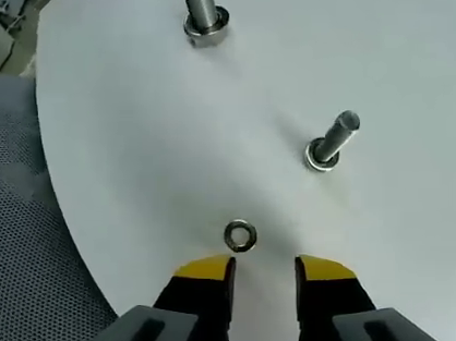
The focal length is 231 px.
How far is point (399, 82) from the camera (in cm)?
15.7
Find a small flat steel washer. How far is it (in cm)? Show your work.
Location: (238, 236)
Edges: (224, 235), (257, 235)
Apparent span = 257 - 224 = 33 px
Real span ~ 2.0 cm
Depth = focal length * real span / apparent span = 231 * 2.0 / 33 = 14.0 cm
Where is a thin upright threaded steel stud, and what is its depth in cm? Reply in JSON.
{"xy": [332, 142], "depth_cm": 10.8}
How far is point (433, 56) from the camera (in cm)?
16.4
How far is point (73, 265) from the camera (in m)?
0.134
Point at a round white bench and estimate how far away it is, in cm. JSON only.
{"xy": [413, 27], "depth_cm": 17.4}
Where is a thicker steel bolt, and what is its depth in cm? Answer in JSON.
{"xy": [200, 2], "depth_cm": 13.0}
